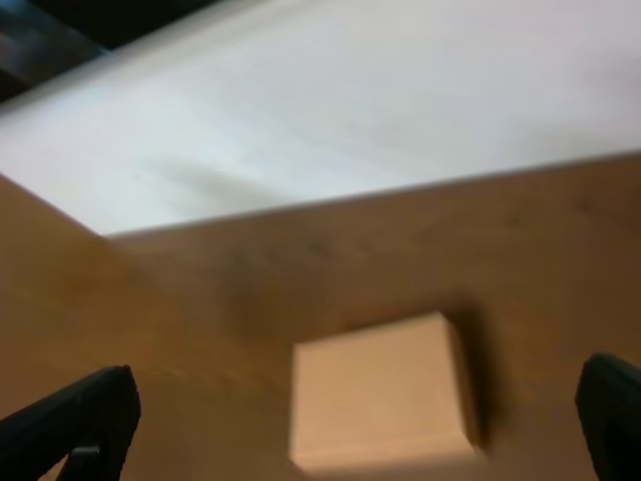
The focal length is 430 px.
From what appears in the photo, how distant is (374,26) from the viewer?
20.24 inches

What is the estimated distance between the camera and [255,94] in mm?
648

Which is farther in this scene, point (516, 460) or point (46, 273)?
point (46, 273)

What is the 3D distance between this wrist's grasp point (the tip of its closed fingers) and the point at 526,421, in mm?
482

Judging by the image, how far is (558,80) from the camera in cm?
51.9

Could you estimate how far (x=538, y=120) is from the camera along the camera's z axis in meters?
0.575

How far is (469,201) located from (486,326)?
213 mm

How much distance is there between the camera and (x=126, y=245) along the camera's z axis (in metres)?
1.121

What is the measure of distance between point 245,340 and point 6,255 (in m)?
0.656

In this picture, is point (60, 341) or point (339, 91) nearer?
point (339, 91)

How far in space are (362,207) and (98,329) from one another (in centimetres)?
66.1

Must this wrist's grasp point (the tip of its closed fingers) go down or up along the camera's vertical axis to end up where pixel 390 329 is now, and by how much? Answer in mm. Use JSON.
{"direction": "down", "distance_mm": 72}

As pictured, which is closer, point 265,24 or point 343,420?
point 343,420

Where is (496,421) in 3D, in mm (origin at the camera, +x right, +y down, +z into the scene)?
(207, 213, 498)

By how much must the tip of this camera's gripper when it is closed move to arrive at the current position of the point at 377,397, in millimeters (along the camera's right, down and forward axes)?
(59, 140, 384)

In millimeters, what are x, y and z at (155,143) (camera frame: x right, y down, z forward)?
(-300, -177, 805)

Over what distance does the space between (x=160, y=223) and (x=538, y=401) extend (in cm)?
89.8

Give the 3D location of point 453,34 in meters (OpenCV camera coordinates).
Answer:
(0.157, -0.243, 0.500)

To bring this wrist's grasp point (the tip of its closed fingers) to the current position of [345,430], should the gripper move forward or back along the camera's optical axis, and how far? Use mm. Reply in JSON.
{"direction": "forward", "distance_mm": 380}

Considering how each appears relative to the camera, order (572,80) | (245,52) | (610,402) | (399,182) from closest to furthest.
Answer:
(610,402)
(572,80)
(245,52)
(399,182)

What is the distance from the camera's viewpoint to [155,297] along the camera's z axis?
3.112ft

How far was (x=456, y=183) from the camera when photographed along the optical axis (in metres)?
0.711

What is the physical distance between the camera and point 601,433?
0.268 ft

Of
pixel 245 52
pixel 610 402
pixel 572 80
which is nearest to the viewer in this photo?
pixel 610 402

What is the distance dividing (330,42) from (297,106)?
126 millimetres

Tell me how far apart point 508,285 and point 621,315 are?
135 mm

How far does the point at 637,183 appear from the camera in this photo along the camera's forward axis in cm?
55.8
